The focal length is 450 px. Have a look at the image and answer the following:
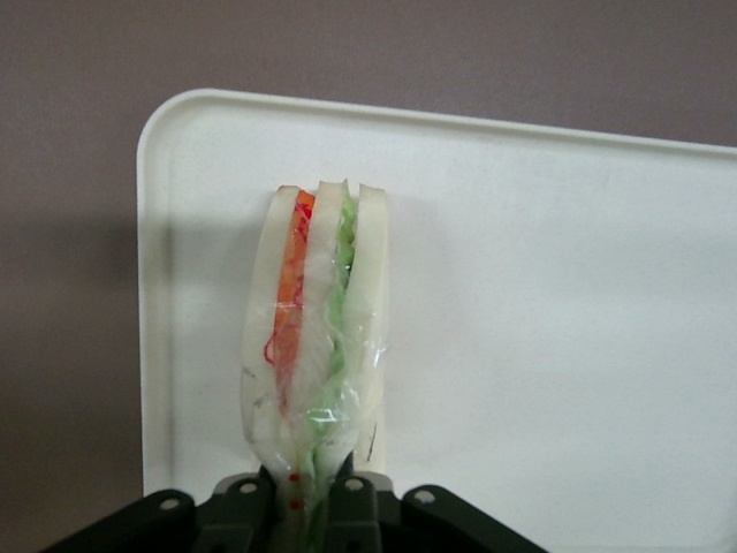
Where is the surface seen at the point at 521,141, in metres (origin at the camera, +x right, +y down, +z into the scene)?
(0.077, -0.072, 0.228)

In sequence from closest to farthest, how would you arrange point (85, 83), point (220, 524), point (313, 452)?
point (220, 524), point (313, 452), point (85, 83)

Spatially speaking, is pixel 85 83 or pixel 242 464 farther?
pixel 242 464

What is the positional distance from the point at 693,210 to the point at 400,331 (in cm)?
17.6

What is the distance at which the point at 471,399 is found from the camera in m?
0.256

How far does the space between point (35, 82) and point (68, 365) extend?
13.8 cm

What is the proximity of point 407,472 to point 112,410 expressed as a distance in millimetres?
168

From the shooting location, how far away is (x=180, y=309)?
0.752 ft

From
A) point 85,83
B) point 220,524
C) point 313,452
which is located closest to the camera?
point 220,524

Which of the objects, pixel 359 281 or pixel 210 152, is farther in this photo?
pixel 210 152

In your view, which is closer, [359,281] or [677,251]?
[359,281]

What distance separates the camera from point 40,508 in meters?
0.246

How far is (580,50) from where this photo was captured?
22.2 centimetres

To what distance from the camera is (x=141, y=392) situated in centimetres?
23.3

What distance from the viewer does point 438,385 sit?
9.94 inches

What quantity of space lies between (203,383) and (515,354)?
17.3 cm

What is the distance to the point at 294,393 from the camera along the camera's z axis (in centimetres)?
12.6

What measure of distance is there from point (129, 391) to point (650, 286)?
11.54 inches

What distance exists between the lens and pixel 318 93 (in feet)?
0.707

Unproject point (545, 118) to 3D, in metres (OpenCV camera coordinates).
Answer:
(0.089, -0.084, 0.227)

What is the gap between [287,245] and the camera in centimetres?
14.4

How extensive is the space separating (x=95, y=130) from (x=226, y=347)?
0.400 feet

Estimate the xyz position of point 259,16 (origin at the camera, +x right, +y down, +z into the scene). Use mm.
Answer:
(-52, -123, 206)
